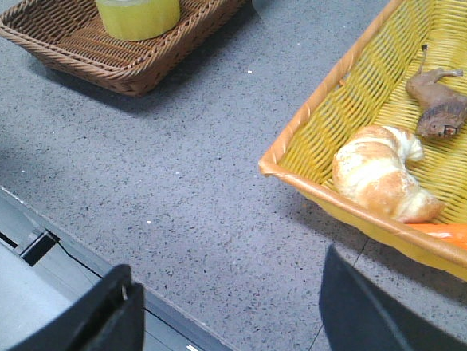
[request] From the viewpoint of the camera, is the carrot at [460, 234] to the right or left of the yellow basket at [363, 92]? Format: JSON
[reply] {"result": "right"}
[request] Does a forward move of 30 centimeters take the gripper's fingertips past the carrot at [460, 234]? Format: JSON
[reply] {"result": true}
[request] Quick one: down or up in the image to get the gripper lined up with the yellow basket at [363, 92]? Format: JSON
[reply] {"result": "up"}
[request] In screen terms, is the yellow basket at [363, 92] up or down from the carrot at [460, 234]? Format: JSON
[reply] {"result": "up"}
